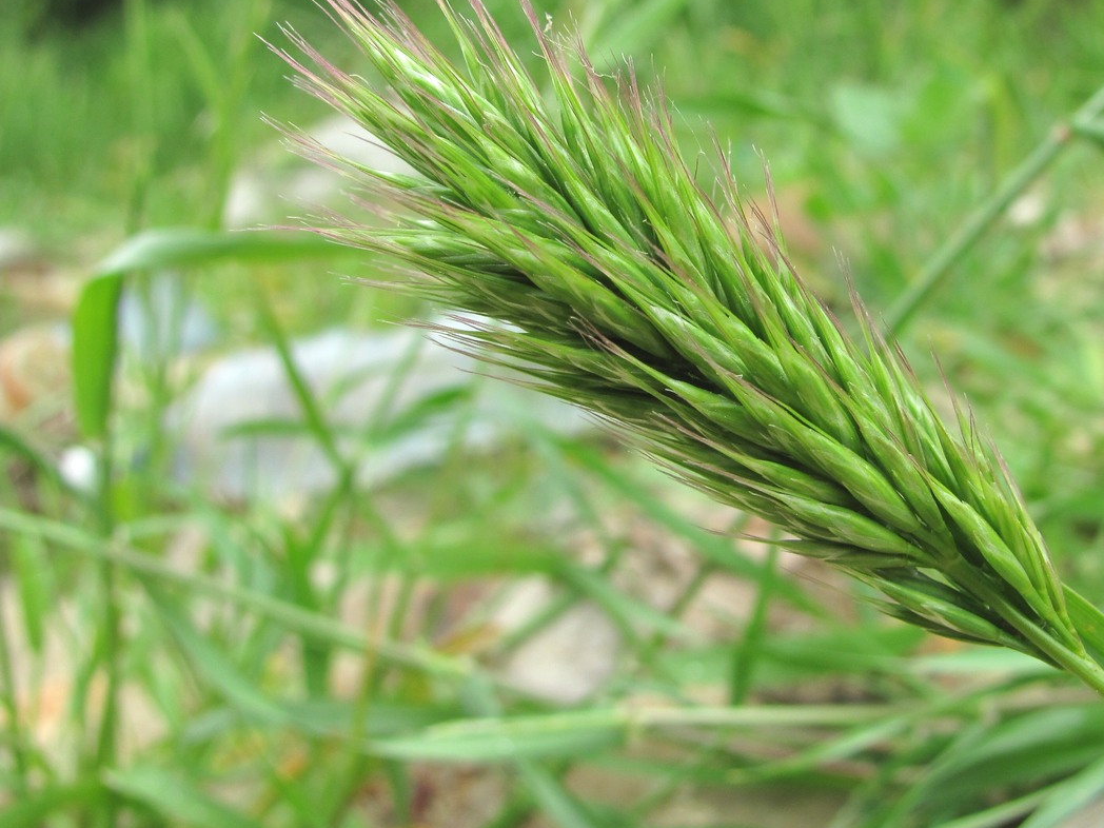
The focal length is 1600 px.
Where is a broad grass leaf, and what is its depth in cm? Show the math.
Position in the image: (142, 261)
Opposite edges: (72, 359), (310, 234)
Apparent size = sqrt((310 - 72)**2 + (359 - 234)**2) = 269 px
Actual size ~ 3.5 cm
Depth = focal length * actual size / apparent size = 1600 * 3.5 / 269 = 20.8 cm
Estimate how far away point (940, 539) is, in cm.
13.3
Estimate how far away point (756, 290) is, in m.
0.134
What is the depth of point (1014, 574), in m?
0.130
